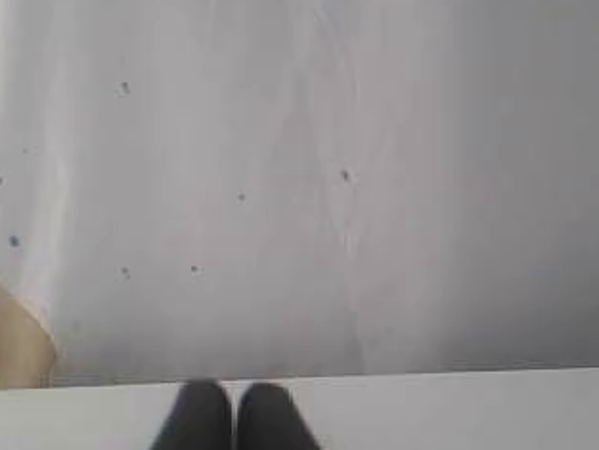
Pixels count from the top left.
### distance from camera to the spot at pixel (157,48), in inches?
32.8 in

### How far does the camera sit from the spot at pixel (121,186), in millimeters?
881 mm

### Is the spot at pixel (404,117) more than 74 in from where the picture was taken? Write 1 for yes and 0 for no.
0

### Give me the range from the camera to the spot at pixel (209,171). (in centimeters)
86.1 cm

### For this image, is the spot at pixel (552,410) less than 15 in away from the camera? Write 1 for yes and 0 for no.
0

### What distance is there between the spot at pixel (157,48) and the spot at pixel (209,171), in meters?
0.120 m

